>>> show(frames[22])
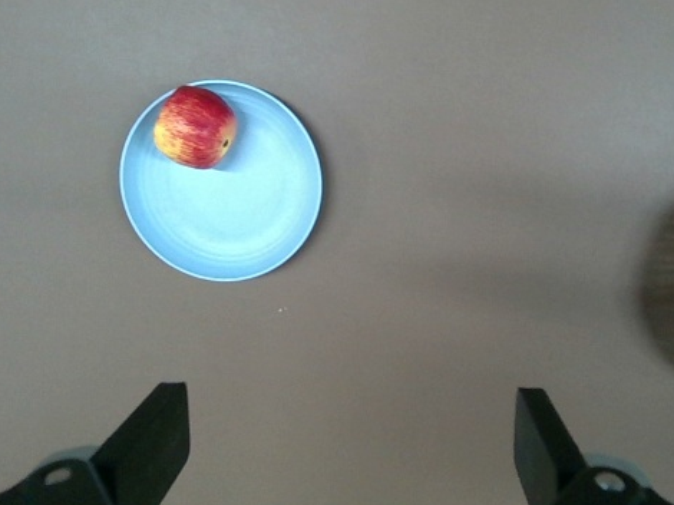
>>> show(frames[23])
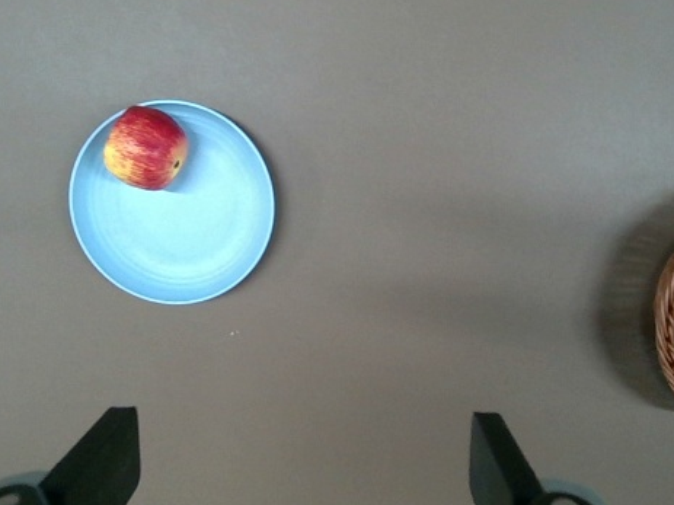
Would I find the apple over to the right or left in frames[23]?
left

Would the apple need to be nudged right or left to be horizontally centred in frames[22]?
right

